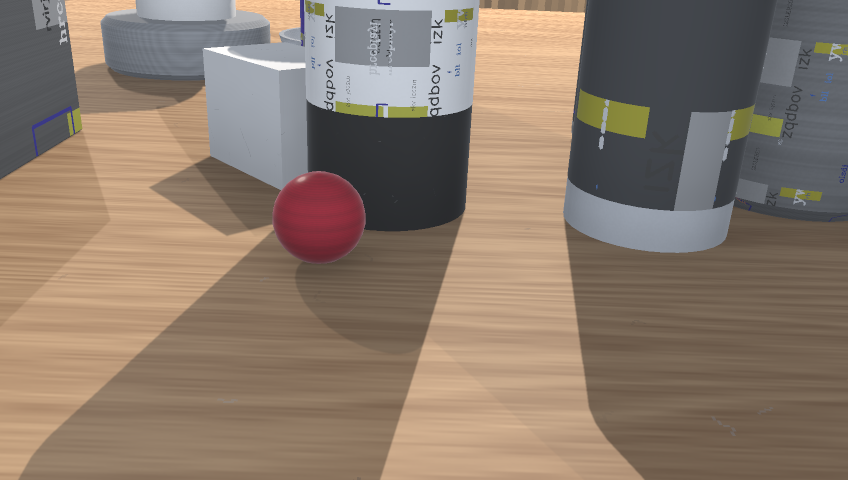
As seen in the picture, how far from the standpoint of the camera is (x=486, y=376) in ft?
0.578

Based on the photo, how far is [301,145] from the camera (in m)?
0.291

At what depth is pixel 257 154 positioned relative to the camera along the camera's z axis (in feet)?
0.983

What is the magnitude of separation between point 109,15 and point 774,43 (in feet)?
1.363

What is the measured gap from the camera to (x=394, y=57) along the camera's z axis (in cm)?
23.5

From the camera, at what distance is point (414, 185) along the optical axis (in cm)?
25.3

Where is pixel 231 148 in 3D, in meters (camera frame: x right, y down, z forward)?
(-0.081, -0.039, 0.315)

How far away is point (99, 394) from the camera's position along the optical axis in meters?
0.163

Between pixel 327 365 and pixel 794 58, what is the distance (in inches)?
7.83

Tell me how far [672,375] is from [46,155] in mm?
274

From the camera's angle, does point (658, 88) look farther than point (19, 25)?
No

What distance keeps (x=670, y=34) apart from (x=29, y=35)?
25.3cm

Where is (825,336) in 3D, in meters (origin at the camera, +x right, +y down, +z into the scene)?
(0.108, 0.026, 0.201)

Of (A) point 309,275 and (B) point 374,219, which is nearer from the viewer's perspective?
(A) point 309,275

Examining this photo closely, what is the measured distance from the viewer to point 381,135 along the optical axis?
9.63 inches

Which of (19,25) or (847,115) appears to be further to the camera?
(19,25)

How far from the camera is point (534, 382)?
17.5 centimetres

